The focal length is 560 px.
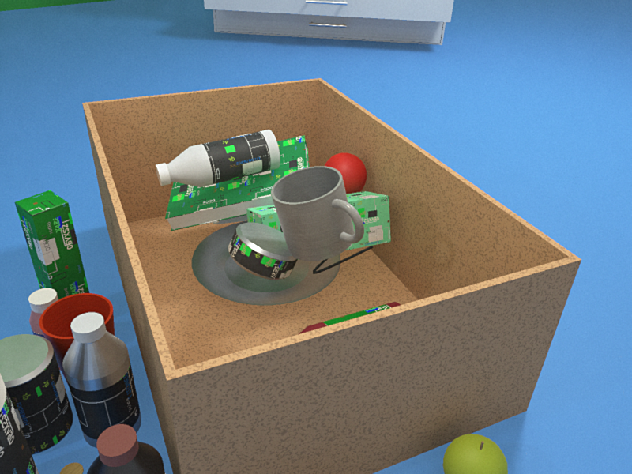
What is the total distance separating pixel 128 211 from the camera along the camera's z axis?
96.1 centimetres

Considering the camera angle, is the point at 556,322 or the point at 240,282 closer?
the point at 556,322

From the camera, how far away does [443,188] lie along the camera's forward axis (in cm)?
71.0

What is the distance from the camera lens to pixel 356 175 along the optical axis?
0.842m

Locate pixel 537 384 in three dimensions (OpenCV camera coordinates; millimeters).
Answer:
(277, 184, 697)

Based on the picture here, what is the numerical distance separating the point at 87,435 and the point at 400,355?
0.348m

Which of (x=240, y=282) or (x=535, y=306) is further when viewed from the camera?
(x=240, y=282)

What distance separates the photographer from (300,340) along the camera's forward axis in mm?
432

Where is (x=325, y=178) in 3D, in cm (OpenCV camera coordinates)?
(1.2, -7.1, 67.5)

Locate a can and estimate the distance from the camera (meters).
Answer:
(35, 389), 0.546 meters

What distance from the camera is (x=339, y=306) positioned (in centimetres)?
80.4

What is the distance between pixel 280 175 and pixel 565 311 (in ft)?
1.526

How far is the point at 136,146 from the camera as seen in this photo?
2.979 ft

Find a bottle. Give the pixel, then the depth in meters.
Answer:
(222, 160), 0.780 meters

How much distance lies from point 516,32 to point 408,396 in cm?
219.2

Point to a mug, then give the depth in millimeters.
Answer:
[317,217], 619 millimeters

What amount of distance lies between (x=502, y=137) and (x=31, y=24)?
6.000 ft

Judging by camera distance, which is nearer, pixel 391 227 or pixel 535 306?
pixel 535 306

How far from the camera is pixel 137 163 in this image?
0.924 m

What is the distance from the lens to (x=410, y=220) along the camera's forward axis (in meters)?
0.798

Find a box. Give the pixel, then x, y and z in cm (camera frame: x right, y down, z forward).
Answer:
[52,243], at (-31.4, 0.8, 66.4)
